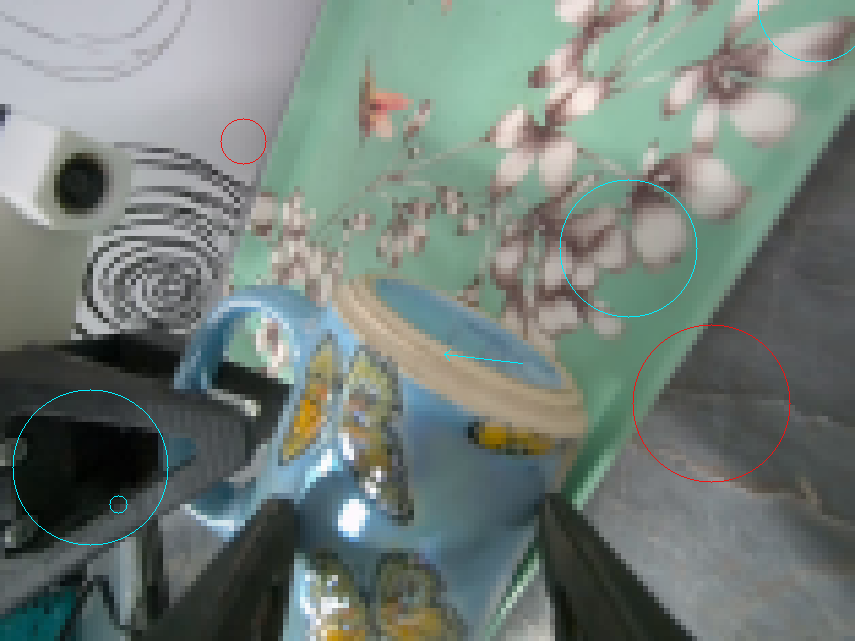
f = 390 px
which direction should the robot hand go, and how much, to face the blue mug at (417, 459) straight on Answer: Right by 0.1 cm and up by 1.3 cm.
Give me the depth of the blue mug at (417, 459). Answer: Around 9.1 cm.
